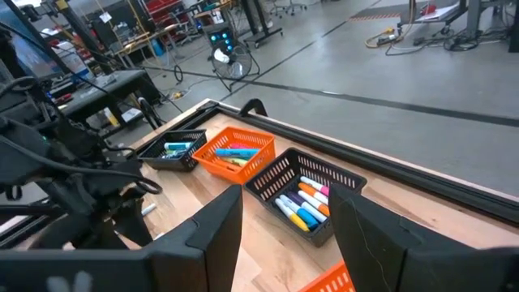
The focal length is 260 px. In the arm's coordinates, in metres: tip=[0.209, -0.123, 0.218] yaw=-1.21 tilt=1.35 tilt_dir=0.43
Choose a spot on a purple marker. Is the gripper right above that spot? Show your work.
Purple marker: at (296, 198)
Spot straight below the gripper: below the image
Gap right in the image ≈ -0.021 m
Gap up in the image ≈ 0.223 m
Image right, in the arm's axes = (cos(yaw), sin(yaw)) = (cos(-1.21), sin(-1.21)) = (0.353, -0.936)
Image up, in the arm's axes = (-sin(yaw), cos(yaw)) = (0.936, 0.353)
Move = gap right · image right + gap up · image up = -0.021 · (0.353, -0.936) + 0.223 · (0.936, 0.353) = (0.201, 0.098) m
Goal = tip + move = (0.209, -0.123) + (0.201, 0.098) = (0.410, -0.025) m
Distance to move = √(0.201² + 0.098²) = 0.224 m
Lined up (within 0.02 m)? 0.224 ≥ 0.02, so no
